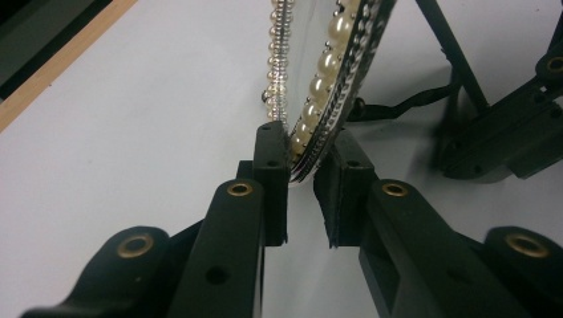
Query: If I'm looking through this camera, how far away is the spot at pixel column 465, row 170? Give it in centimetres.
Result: Around 11.4 centimetres.
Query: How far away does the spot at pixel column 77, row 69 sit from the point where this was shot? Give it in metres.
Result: Around 0.287 metres.
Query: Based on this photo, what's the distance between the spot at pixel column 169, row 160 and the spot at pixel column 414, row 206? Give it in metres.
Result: Around 0.164 metres.
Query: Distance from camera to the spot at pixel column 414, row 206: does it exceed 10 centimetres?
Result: No.
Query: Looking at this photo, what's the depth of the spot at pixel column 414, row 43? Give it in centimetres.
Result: Around 19.0 centimetres.
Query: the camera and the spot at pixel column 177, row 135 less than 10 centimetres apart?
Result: No.
